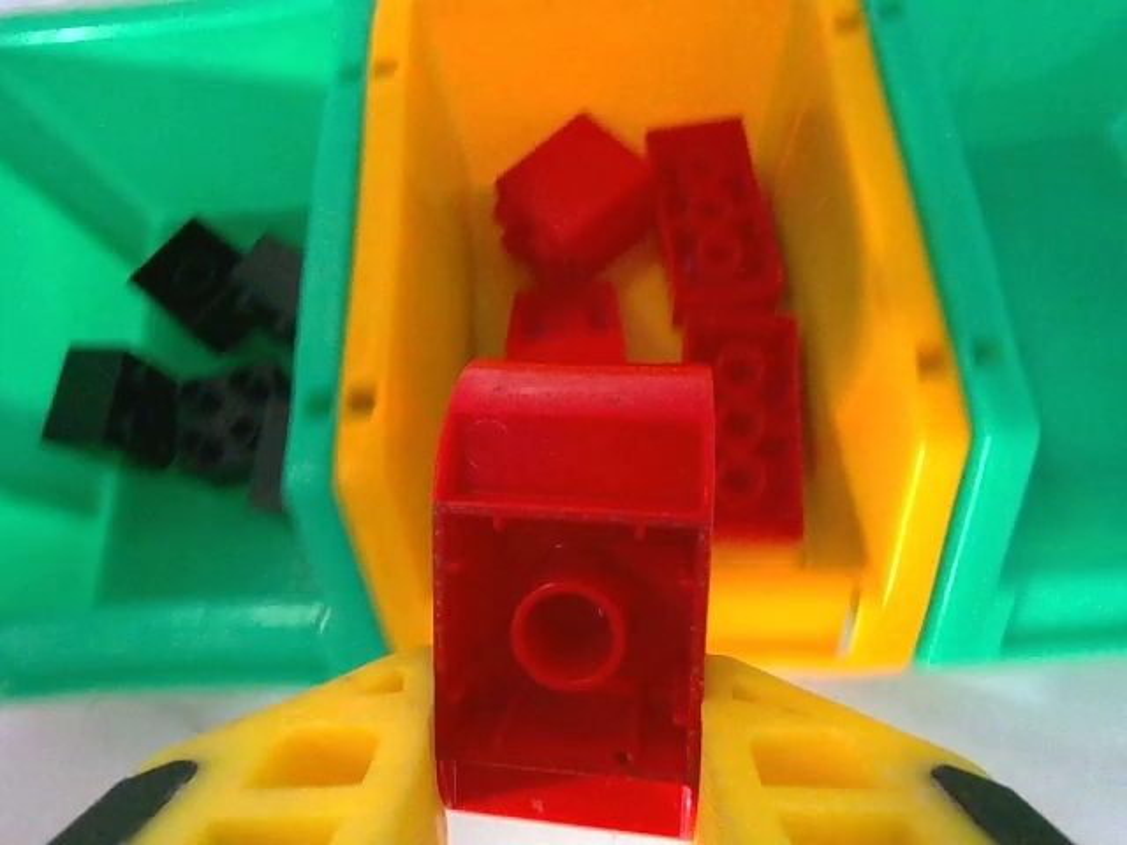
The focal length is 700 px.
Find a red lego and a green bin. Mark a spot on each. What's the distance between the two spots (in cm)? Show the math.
Red lego: pixel (573, 484), depth ≈ 7.9 cm
Green bin: pixel (150, 115), depth ≈ 20.9 cm
Offset in the image plane ≈ 16.2 cm
Depth offset = 20.9 - 7.9 = 13.0 cm
Distance = sqrt(offset in the image plane^2 + depth offset^2) = sqrt(16.2^2 + 13.0^2) = 20.8 cm
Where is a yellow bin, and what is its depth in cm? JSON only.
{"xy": [476, 78], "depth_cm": 20.2}
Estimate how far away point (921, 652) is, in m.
0.156
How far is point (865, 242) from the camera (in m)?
0.148
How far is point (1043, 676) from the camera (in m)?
0.185
